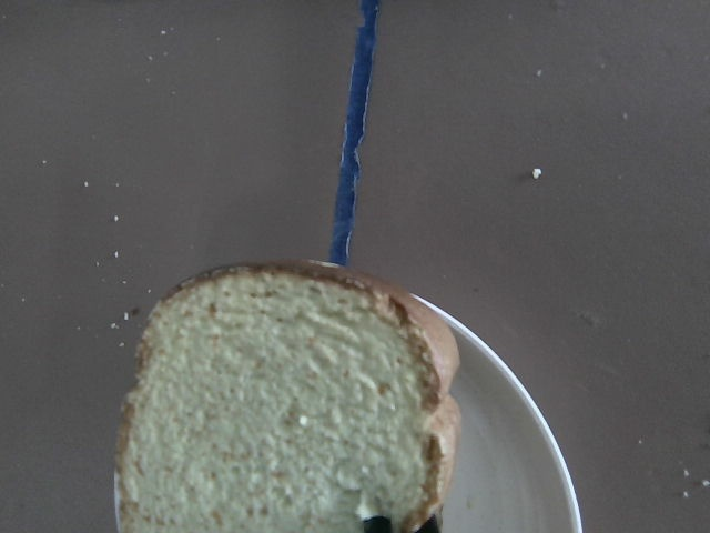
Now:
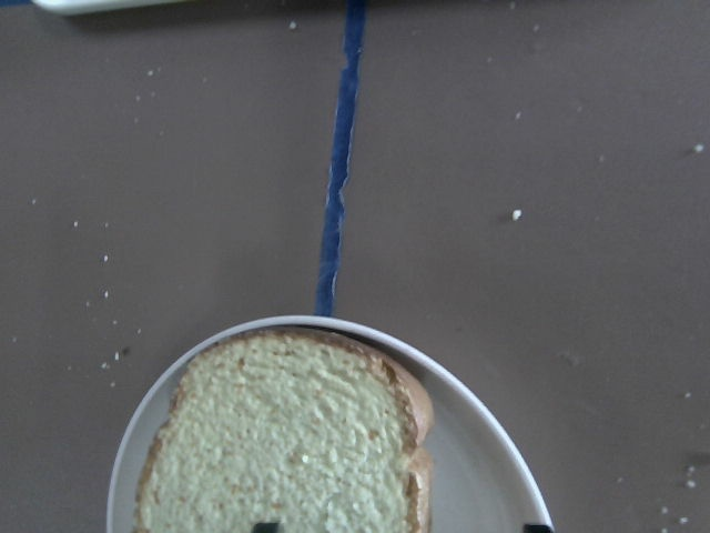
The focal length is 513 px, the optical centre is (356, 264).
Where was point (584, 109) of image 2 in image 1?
[607, 65]
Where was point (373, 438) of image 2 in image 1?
[383, 392]
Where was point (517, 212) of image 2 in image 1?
[537, 171]
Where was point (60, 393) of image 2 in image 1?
[69, 354]
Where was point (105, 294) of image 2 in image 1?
[115, 254]
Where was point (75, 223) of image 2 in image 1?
[86, 183]
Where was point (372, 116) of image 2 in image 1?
[390, 73]
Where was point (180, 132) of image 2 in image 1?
[194, 91]
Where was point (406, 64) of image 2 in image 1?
[426, 20]
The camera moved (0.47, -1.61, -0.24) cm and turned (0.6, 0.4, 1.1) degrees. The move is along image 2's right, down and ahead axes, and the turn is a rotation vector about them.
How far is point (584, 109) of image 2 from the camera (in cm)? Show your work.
In image 1: (607, 65)
Lens distortion: small
Without the rotation = (607, 65) rotated by (-0.6, -0.4, -1.1) degrees = (598, 67)
Parallax in y = 67 - 109 = -42 px
Pixels from centre = 67 - 264 = -197 px
Depth = (focal length * move down - pixels from centre * move ahead) / parallax = (513 * (-1.61) - (-197) * (-0.24)) / (-42) = (-825.93 - 47.28) / (-42) = -873.21 / (-42) = 20.8 cm
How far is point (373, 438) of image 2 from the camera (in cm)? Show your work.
In image 1: (383, 392)
Lens distortion: small
Without the rotation = (383, 392) rotated by (-0.6, -0.4, -1.1) degrees = (382, 397)
Parallax in y = 397 - 438 = -41 px
Pixels from centre = 397 - 264 = 133 px
Depth = (focal length * move down - pixels from centre * move ahead) / parallax = (513 * (-1.61) - 133 * (-0.24)) / (-41) = (-825.93 - (-31.92)) / (-41) = -794.01 / (-41) = 19.4 cm
